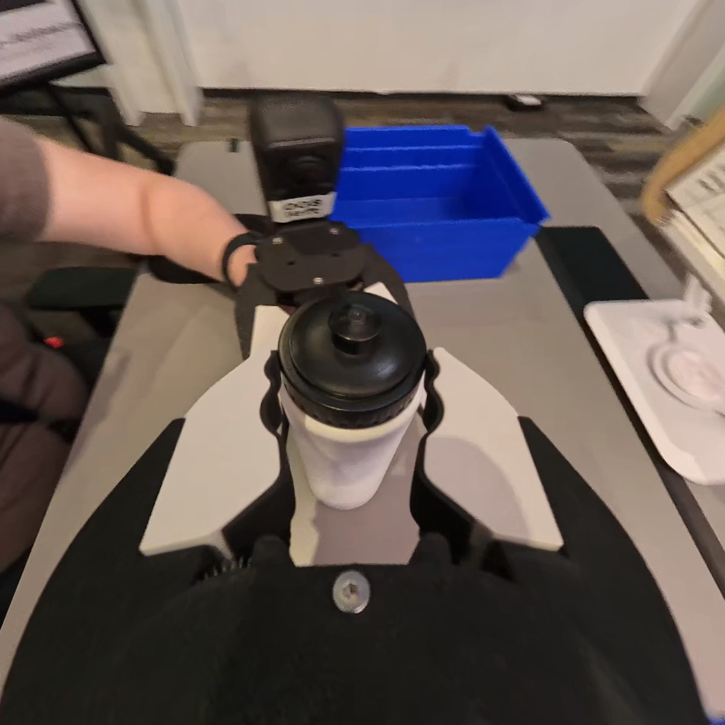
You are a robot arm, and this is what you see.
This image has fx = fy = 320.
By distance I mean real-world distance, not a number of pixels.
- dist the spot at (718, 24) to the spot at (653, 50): 0.33m
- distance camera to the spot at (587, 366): 0.39m
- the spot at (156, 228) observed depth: 0.37m
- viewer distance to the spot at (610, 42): 2.31m
